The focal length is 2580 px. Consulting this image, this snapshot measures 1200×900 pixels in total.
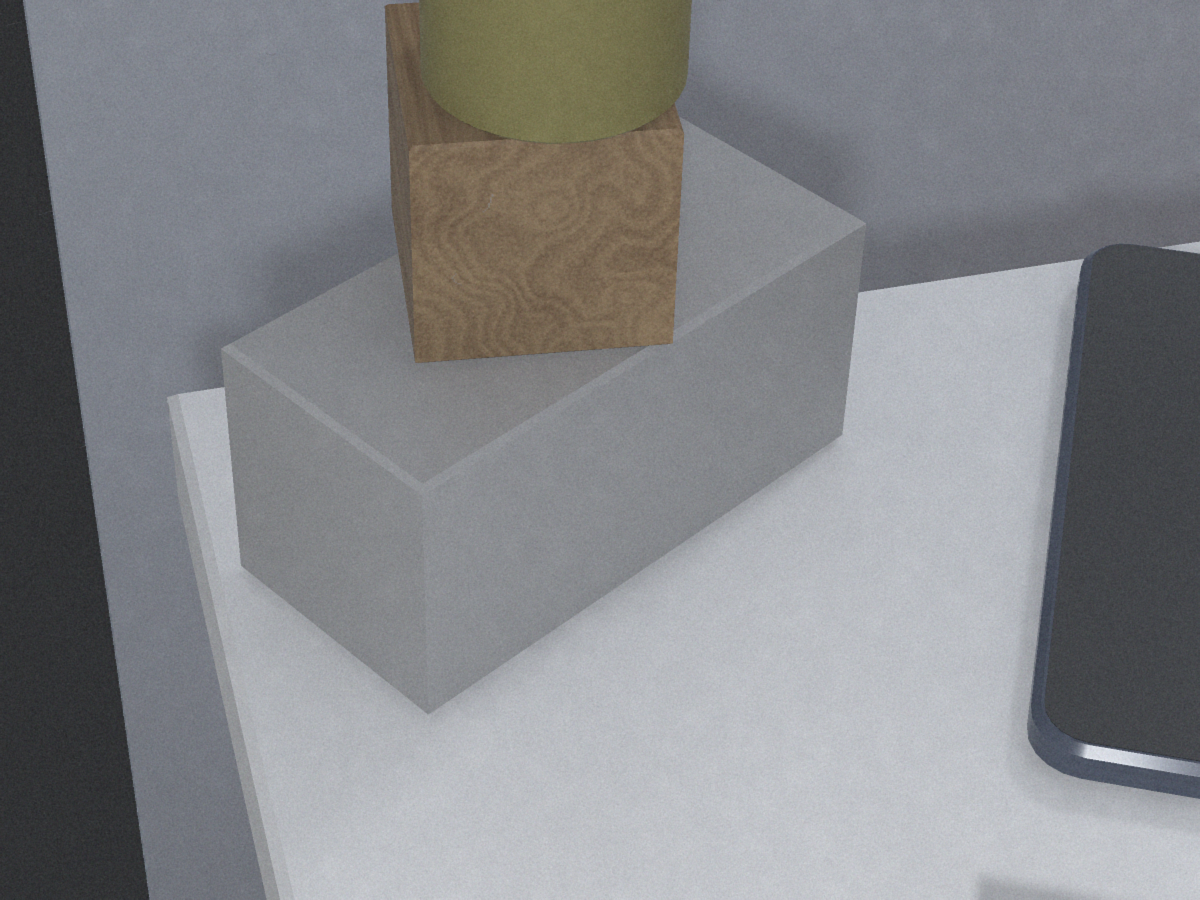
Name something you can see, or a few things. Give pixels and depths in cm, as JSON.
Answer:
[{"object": "block", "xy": [535, 450], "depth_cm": 41.0}]

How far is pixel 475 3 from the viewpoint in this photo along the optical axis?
1.237 ft

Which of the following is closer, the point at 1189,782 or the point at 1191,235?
the point at 1189,782

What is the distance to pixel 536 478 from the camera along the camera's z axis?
1.360 ft

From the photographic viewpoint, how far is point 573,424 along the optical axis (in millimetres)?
415

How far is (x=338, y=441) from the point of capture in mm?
405

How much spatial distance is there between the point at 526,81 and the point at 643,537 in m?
0.098

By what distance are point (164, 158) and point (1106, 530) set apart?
347 mm

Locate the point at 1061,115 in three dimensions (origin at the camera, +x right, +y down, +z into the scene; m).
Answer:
(0.141, -0.102, 0.789)

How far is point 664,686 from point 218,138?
0.328 meters

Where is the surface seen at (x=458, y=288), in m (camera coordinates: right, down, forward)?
(-0.022, -0.026, 0.407)

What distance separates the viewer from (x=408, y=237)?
1.333 feet

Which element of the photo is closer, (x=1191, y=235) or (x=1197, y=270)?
(x=1197, y=270)

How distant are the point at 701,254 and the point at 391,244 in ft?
1.060

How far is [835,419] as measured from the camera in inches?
18.80

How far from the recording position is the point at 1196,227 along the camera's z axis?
2.737 ft

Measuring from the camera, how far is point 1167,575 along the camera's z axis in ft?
1.461

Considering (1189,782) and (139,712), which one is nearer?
(1189,782)
